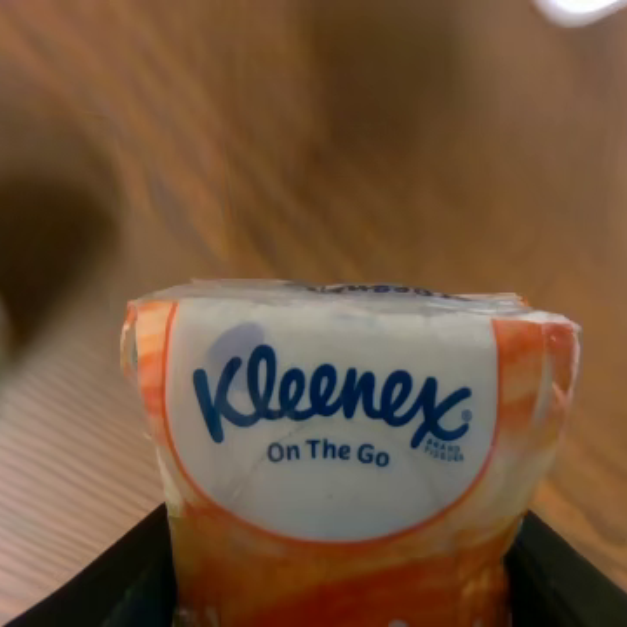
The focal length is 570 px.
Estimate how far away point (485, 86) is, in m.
0.250
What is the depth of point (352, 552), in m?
0.066
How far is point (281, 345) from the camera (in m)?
0.065
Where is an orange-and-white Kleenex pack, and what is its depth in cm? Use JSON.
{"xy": [357, 403], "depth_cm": 6.5}
